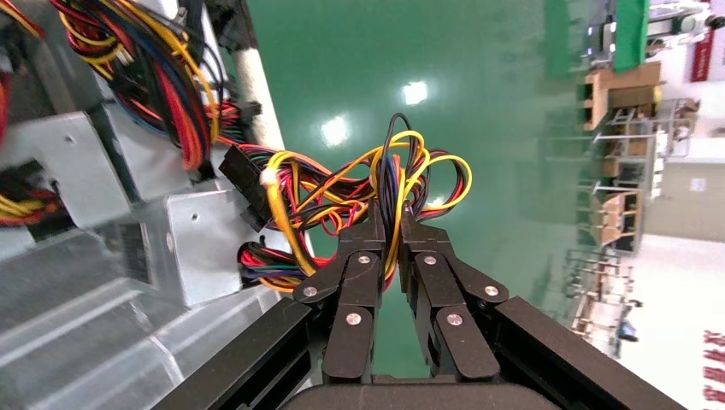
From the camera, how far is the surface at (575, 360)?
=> Roughly 0.078 meters from the viewpoint.
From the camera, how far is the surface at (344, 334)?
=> Roughly 0.085 meters from the viewpoint.
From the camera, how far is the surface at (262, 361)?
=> Roughly 0.081 meters from the viewpoint.
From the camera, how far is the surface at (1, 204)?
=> Roughly 0.166 meters from the viewpoint.
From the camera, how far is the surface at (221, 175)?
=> Roughly 0.261 meters from the viewpoint.
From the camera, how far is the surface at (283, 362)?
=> Roughly 0.089 meters from the viewpoint.
